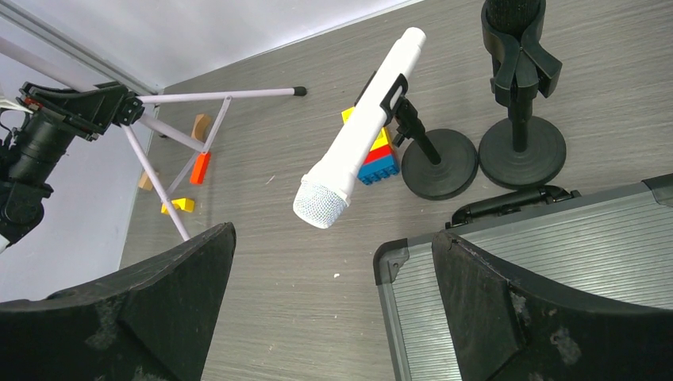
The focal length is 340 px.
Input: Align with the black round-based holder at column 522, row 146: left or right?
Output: right
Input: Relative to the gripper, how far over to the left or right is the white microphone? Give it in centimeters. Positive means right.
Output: -0.6
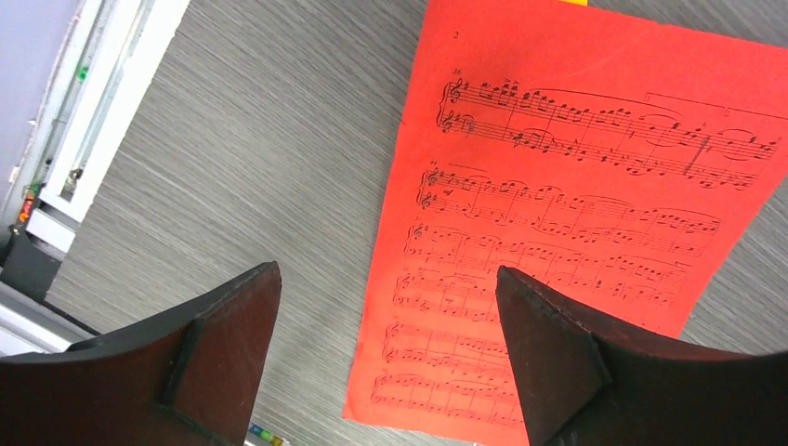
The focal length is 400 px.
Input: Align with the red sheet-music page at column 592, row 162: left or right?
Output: right
